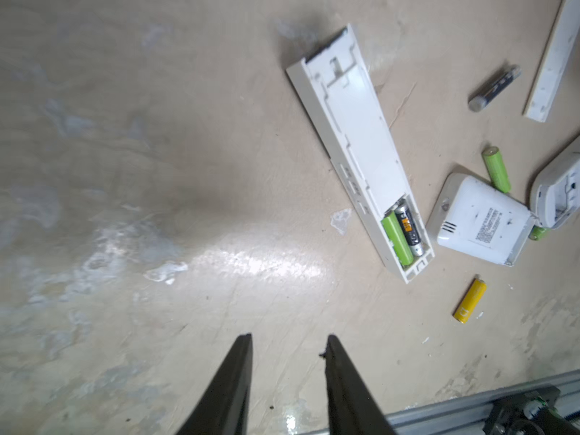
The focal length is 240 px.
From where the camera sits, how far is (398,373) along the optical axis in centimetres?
24.0

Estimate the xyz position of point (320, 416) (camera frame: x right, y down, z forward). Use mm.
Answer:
(25, 158, 213)

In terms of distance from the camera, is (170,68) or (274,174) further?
(274,174)

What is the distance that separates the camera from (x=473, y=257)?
0.235 m

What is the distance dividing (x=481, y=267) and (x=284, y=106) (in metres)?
0.246

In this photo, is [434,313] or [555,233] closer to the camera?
[434,313]

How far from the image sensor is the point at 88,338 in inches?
4.87

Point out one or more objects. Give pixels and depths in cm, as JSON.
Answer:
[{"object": "long remote", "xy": [352, 143], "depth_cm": 12.5}, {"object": "squat remote", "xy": [480, 222], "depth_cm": 19.4}]

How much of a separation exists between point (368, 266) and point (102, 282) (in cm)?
16.4

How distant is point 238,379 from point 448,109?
199 mm

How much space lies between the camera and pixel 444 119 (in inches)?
6.81

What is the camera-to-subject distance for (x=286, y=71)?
0.124m

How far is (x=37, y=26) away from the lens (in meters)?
0.086

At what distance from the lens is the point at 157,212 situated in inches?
4.69

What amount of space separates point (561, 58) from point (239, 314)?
1.030ft

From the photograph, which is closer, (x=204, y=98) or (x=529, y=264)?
(x=204, y=98)

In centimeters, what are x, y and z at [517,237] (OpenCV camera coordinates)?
(20.1, 1.7, 21.9)

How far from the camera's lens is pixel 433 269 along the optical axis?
0.710 feet
